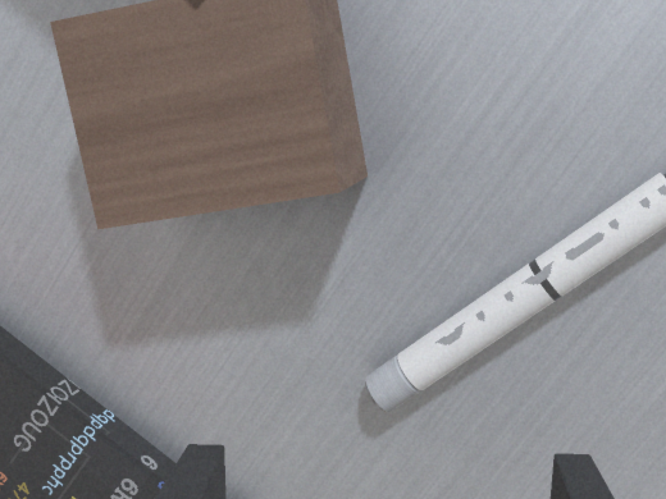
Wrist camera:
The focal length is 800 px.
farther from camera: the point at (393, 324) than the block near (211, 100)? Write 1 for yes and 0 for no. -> 1
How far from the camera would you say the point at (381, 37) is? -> It's roughly 180 mm from the lens.
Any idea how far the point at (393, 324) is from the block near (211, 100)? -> It's about 69 mm.
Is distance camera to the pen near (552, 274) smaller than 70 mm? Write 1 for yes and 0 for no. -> 0
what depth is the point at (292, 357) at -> The point at (292, 357) sits about 200 mm away.
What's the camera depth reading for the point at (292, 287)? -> 196 mm from the camera.
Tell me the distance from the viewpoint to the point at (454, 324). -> About 180 mm.
